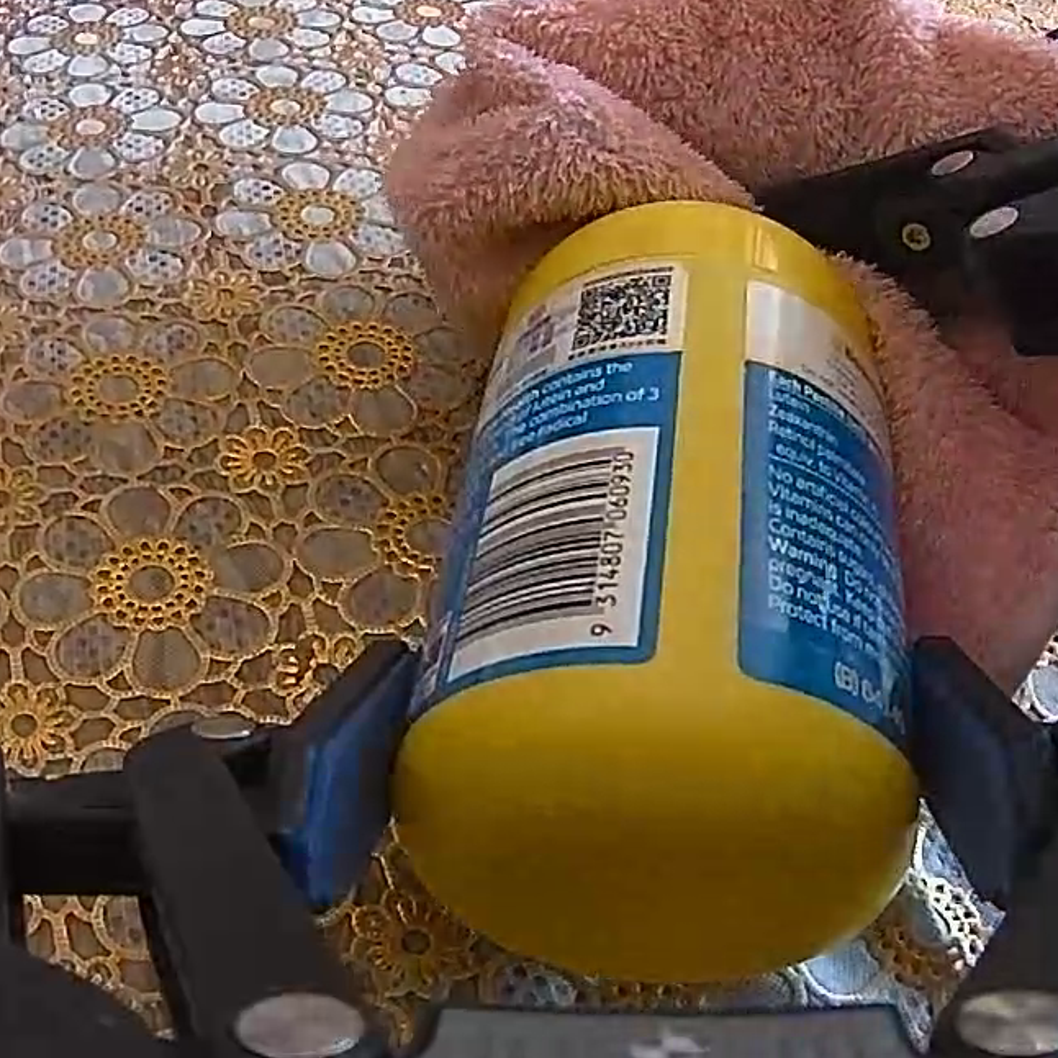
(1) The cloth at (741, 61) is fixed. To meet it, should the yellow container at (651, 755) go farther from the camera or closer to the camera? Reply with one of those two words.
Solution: farther
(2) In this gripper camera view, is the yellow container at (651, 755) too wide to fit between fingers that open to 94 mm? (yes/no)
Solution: No.
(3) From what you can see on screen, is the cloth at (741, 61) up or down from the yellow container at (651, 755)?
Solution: up
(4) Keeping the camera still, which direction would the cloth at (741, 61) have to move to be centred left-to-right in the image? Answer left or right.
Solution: left
